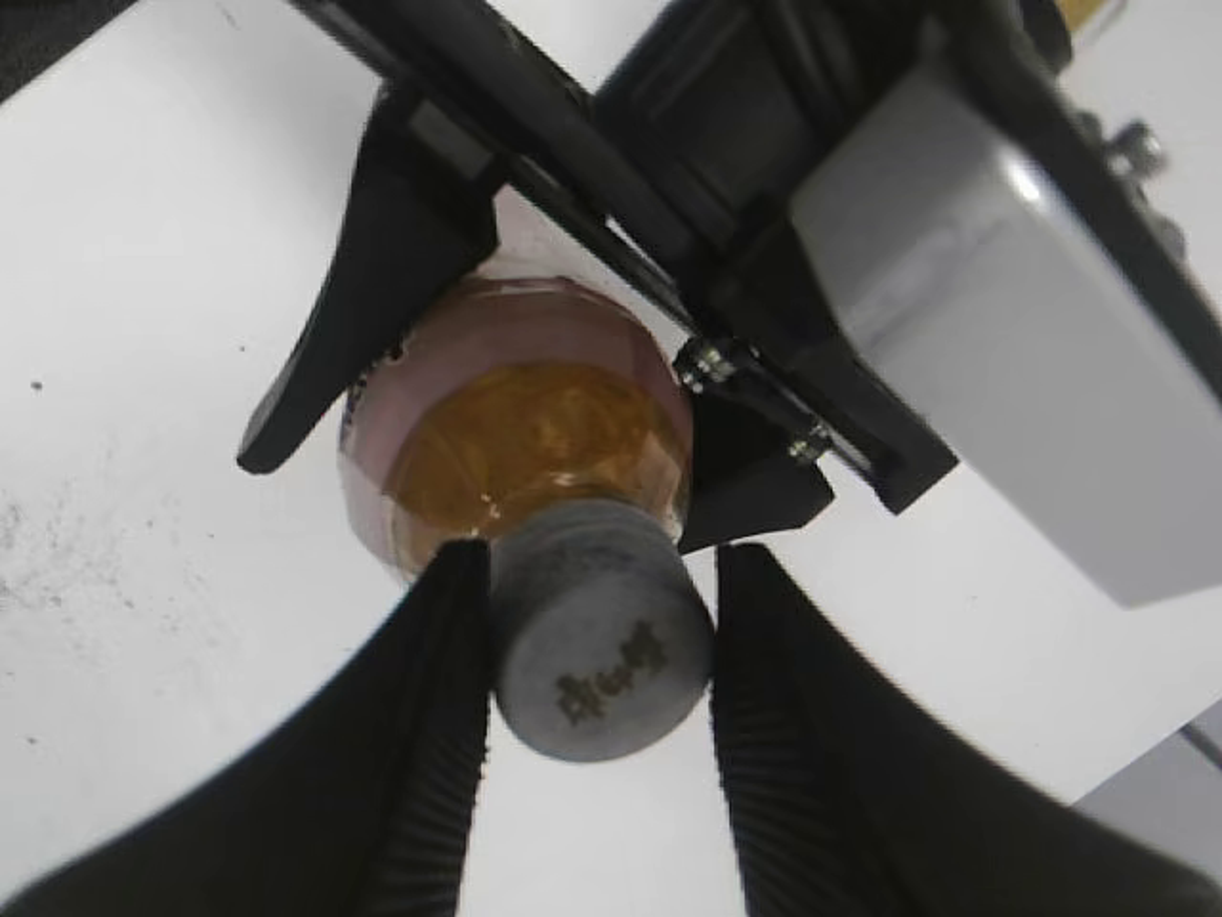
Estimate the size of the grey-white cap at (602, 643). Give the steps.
Physical size ≈ 3.1 cm
Endpoints: (593, 499), (610, 760)
Apparent size = √((610 - 593)² + (760 - 499)²) = 262 px
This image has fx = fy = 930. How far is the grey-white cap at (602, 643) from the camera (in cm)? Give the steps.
Distance = focal length × physical size / apparent size = 930 × 3.1 / 262 = 11.0 cm
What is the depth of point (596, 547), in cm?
10.9
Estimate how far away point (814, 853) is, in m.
0.07
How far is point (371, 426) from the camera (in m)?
0.15
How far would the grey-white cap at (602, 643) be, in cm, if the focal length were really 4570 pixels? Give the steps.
Distance = focal length × physical size / apparent size = 4570 × 3.1 / 262 = 54.1 cm
